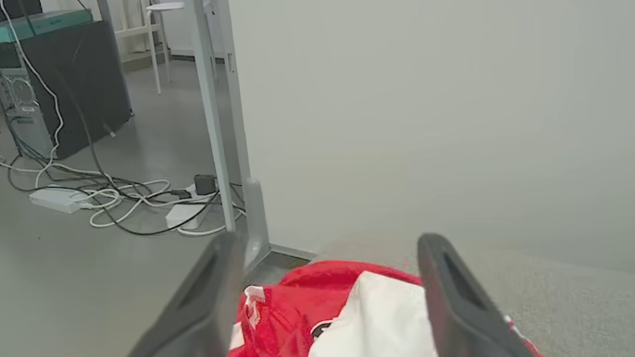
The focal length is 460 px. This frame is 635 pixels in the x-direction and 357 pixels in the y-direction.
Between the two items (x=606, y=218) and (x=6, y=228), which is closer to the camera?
(x=606, y=218)

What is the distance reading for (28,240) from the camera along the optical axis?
1453mm

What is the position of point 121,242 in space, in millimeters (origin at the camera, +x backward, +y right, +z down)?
(-1389, -589, 196)

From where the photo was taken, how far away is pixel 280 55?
0.868m

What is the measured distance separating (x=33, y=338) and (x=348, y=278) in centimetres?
102.7

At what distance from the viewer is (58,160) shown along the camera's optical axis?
191.4 centimetres

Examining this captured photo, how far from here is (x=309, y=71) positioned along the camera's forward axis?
2.799ft

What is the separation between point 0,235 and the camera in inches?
58.58

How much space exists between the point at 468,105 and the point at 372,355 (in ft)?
1.869

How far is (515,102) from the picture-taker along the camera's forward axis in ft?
2.301

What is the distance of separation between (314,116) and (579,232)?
51.6 cm

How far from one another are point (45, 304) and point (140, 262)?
0.250 metres

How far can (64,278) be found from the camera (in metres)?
1.266

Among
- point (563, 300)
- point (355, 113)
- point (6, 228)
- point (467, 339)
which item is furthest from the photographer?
point (6, 228)

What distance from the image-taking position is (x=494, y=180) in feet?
2.513

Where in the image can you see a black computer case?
(67, 80)

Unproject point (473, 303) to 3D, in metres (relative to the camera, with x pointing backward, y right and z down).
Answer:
(-0.081, 0.029, 0.023)

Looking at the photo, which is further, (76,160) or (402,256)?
(76,160)
